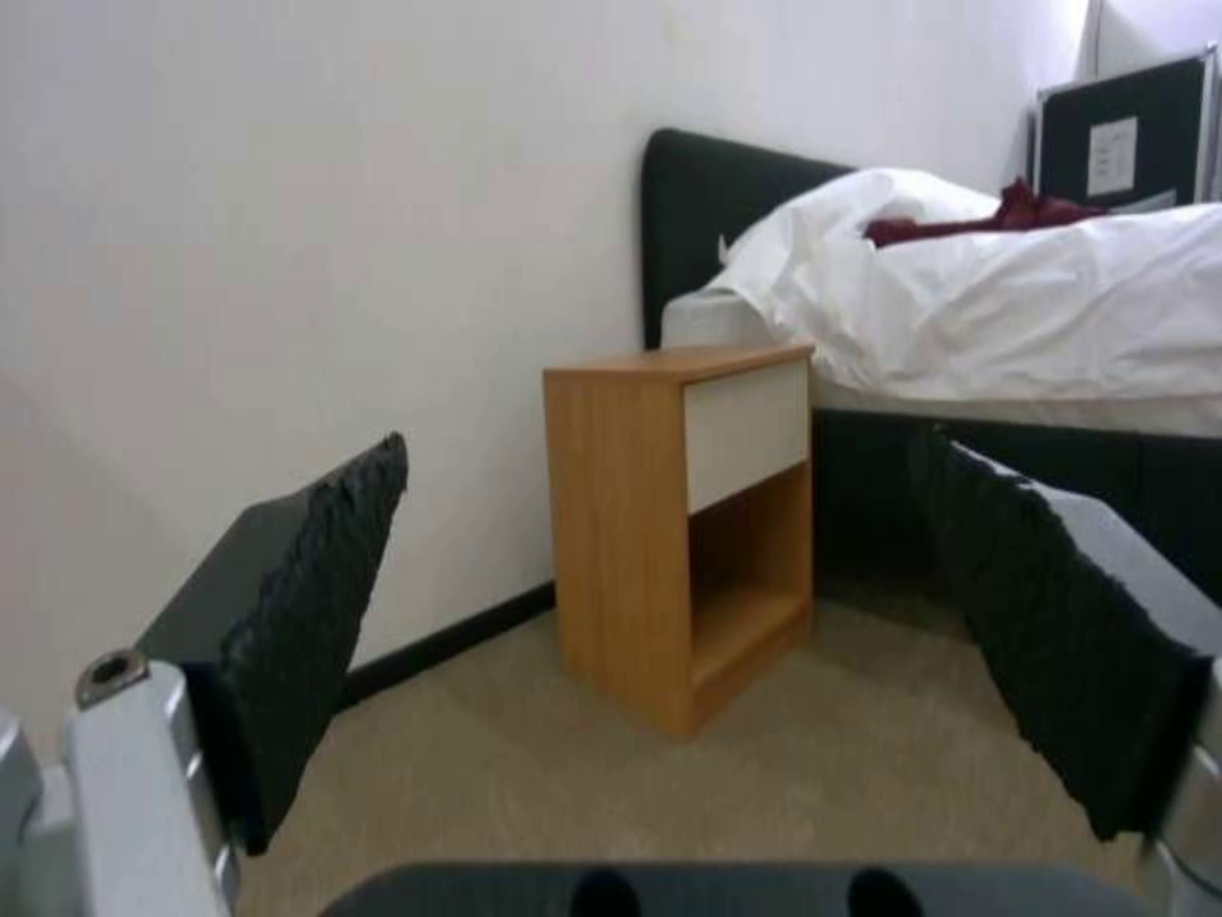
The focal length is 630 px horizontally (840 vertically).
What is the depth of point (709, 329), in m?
1.34
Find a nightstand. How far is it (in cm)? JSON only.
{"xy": [676, 447], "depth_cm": 92.1}
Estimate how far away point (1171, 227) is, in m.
0.89
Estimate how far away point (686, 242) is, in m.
1.61
